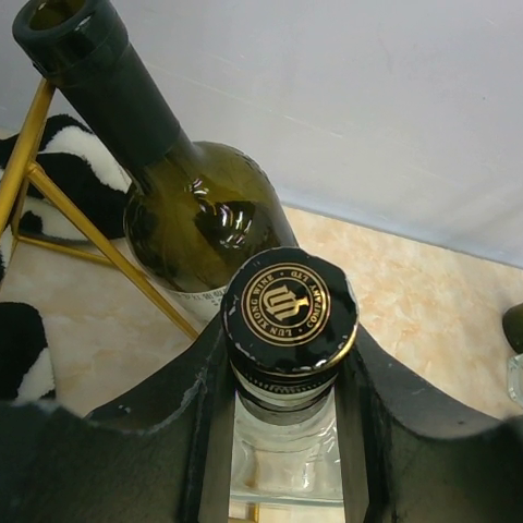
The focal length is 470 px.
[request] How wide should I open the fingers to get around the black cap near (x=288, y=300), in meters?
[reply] 0.030 m
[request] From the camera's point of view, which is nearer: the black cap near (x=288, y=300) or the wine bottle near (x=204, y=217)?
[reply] the black cap
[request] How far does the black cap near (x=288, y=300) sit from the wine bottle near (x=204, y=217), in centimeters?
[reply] 10.3 cm
